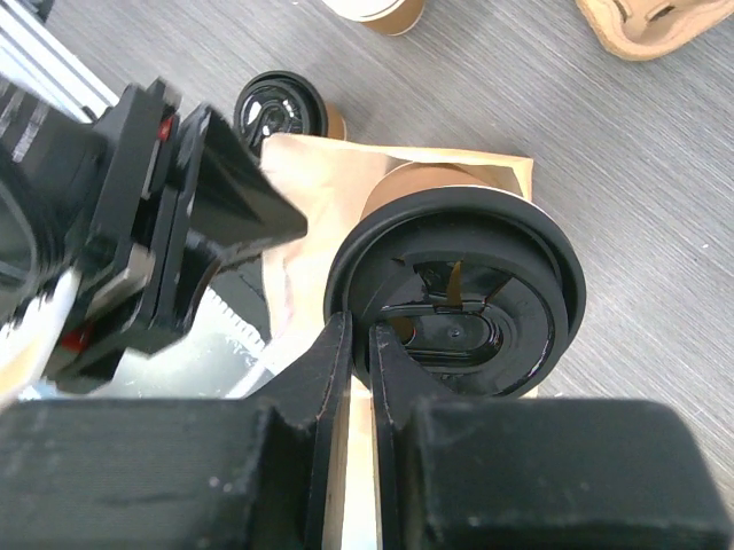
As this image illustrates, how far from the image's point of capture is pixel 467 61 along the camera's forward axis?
0.427 m

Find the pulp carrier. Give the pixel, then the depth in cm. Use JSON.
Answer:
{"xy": [641, 22], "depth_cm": 36.8}

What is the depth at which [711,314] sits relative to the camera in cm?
40.8

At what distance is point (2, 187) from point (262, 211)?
0.103m

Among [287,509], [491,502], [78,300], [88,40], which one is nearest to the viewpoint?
[491,502]

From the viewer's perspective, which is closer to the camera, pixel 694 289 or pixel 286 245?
pixel 286 245

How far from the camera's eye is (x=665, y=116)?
0.389 metres

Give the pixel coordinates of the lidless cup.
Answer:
[379,13]

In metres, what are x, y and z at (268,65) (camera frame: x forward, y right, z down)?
(0.484, -0.108, -0.227)

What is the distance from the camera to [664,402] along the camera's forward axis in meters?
0.434

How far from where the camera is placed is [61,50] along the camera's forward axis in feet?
1.834

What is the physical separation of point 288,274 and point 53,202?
12.4cm

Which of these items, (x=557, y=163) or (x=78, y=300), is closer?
(x=78, y=300)

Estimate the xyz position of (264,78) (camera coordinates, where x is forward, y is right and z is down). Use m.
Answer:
(0.384, -0.090, -0.169)

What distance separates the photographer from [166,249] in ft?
0.440

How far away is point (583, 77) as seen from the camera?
1.316 ft

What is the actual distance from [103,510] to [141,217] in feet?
0.413

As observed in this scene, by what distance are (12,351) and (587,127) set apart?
0.442 metres

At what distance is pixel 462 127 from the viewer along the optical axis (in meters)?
0.440

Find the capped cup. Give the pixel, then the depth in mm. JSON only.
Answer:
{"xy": [460, 297], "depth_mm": 142}
